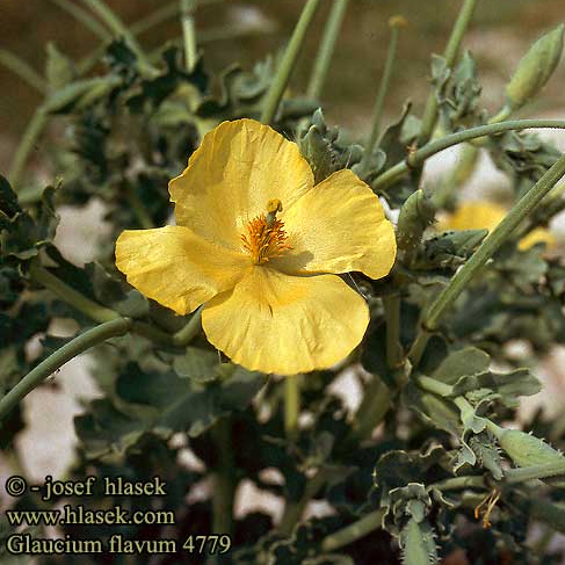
<question>Please, the length of the flower center?</question>
<answer>18 mm</answer>
<question>How wide does the hand have to open to take the yellow flower at <265, 252>?</question>
<answer>62 mm</answer>
<question>Quick check: width of the flower center?</question>
<answer>13 mm</answer>
<question>Camera distance of the yellow flower at <265, 252>?</question>
<answer>377 mm</answer>
